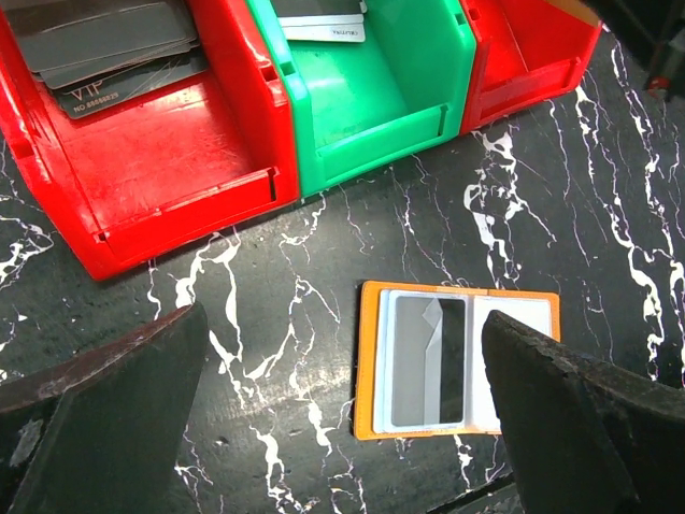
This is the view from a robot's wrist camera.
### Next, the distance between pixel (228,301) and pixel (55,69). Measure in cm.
15.9 cm.

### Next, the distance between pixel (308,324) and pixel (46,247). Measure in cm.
15.6 cm.

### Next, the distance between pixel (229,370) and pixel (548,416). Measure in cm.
21.9 cm.

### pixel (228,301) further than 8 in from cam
Yes.

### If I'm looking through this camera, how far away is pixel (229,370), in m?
0.283 m.

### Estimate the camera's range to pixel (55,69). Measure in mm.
252 mm.

